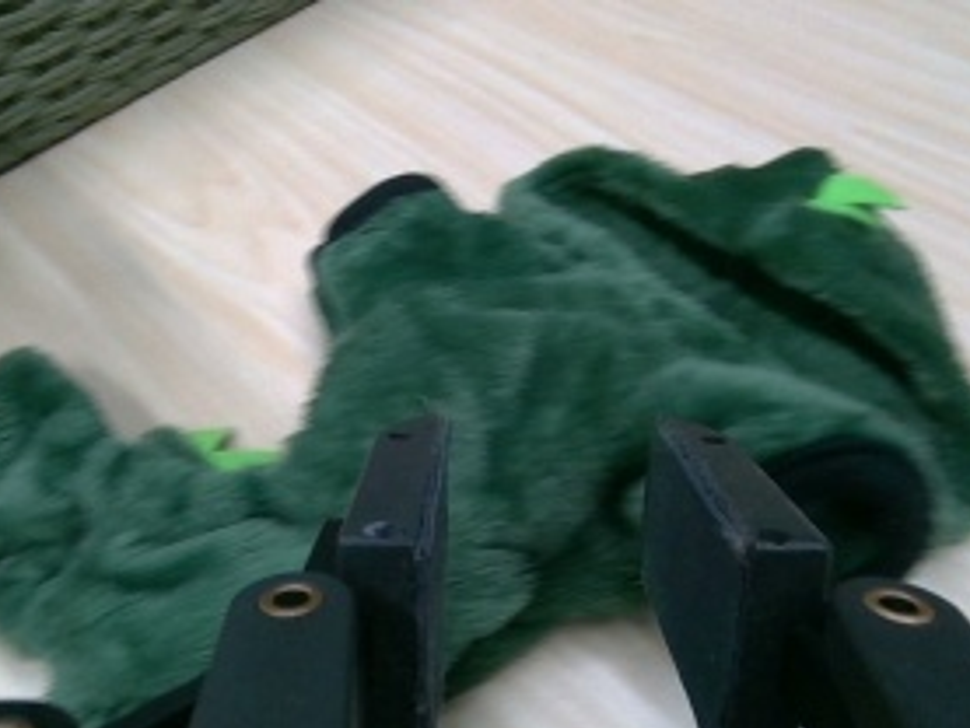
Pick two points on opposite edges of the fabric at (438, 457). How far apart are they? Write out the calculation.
Real span ≈ 13.0 cm
Endpoints: (367, 194), (496, 670)
Span in pixels = sqrt((496 - 367)^2 + (670 - 194)^2) = 493 px
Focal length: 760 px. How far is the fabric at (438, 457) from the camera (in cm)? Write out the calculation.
Depth = focal length * real span / span in pixels = 760 * 13.0 / 493 = 20.0 cm
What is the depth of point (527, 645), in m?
0.177
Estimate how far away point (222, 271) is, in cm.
25.8
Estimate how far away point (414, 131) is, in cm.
29.0
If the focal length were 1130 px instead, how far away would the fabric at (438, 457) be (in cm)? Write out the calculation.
Depth = focal length * real span / span in pixels = 1130 * 13.0 / 493 = 29.8 cm
